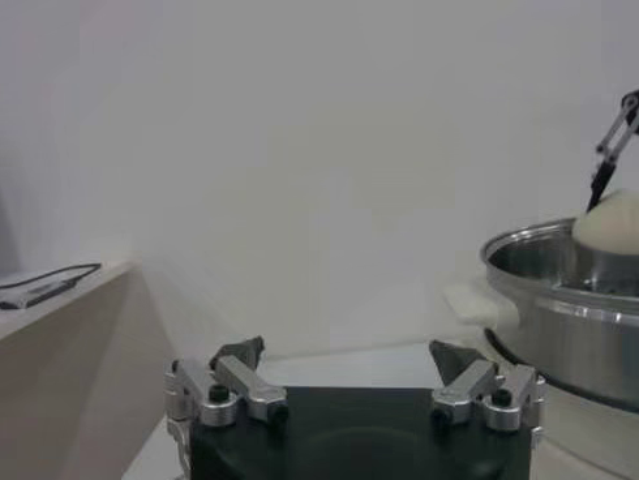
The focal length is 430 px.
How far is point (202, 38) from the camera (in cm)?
63.2
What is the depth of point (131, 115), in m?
0.656
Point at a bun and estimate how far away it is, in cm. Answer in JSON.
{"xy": [616, 222], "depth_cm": 37.9}
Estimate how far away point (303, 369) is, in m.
0.682
